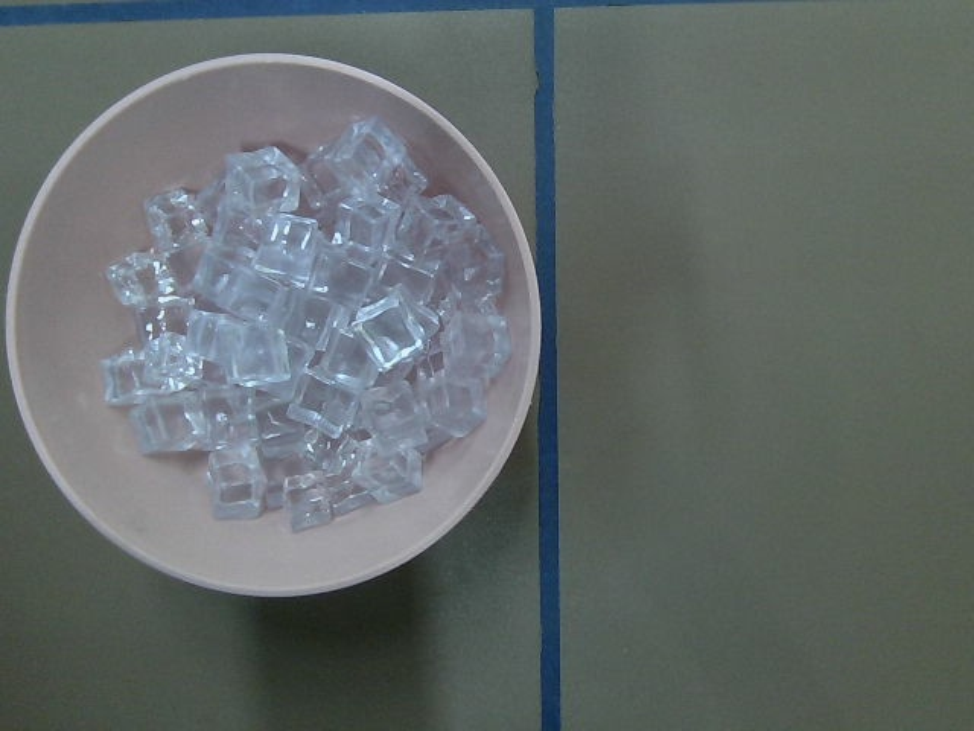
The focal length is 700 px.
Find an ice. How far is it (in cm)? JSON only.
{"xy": [238, 483], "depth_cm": 31.3}
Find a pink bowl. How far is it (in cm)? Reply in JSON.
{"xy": [168, 136], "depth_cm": 28.3}
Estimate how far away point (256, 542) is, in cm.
30.0
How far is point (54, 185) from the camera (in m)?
0.263
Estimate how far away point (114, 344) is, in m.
0.311
